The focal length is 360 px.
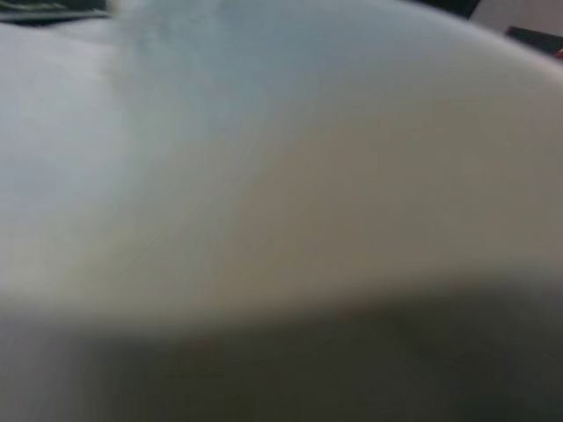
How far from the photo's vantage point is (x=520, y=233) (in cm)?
7.2

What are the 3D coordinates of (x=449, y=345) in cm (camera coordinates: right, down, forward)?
(2.9, 2.5, 6.2)

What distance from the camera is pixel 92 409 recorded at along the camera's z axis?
0.180 feet

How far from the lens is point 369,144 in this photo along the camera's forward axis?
85 millimetres

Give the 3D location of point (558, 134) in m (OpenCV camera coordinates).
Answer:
(0.077, -0.020, 0.098)

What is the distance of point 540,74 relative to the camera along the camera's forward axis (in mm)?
109

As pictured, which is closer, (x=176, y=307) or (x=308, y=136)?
(x=176, y=307)

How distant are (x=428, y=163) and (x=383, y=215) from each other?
1.6 cm

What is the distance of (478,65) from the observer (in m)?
0.12

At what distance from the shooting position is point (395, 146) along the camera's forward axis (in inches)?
3.33

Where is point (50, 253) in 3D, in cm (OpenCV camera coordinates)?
(-4.3, 0.9, 6.5)

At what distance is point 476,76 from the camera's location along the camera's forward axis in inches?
4.22

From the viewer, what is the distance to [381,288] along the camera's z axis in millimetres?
68

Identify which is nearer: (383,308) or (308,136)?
(383,308)

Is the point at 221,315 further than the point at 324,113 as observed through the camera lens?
No

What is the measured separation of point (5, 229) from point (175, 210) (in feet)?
0.11

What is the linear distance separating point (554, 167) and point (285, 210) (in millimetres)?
62

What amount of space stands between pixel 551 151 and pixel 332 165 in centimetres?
5.2

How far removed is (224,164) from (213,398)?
0.178 feet

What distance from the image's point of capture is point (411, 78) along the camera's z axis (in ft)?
0.34

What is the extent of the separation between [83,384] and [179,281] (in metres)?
0.02
